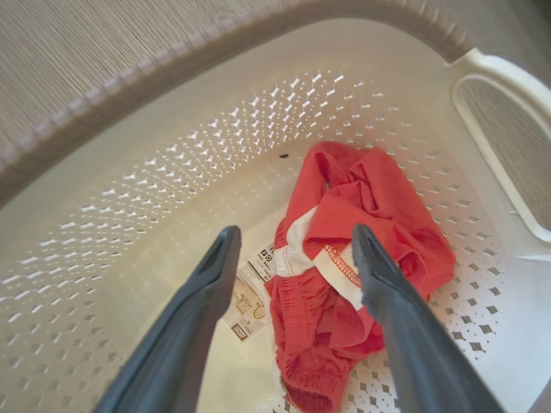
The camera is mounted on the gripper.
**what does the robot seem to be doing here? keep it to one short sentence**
it seems to be picking up or dropping off a piece of clothing in a laundry basket.

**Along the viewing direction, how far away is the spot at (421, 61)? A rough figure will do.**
0.12 metres

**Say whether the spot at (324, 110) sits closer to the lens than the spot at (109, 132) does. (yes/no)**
no

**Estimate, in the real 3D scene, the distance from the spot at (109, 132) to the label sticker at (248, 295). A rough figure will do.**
0.18 metres

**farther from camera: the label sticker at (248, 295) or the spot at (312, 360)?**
the label sticker at (248, 295)

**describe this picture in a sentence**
a two-fingered gripper hovers over a cream plastic basket with holes in its sides, and a crumpled red garment with white parts lies inside.

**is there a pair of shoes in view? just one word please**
no

